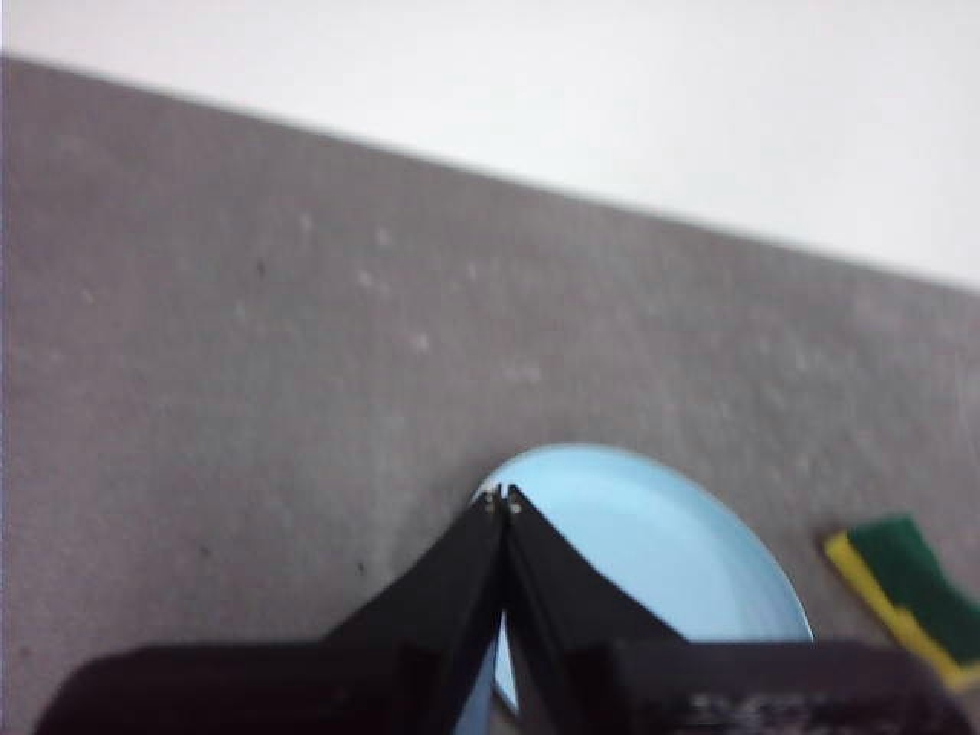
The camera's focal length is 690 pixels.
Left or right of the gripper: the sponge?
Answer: Right.
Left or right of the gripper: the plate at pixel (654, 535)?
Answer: Right.
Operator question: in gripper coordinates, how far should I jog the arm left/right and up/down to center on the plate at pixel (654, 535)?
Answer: 94mm right / 174mm down.
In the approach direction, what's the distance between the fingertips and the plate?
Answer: Around 249mm.
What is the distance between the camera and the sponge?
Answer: Around 446mm.
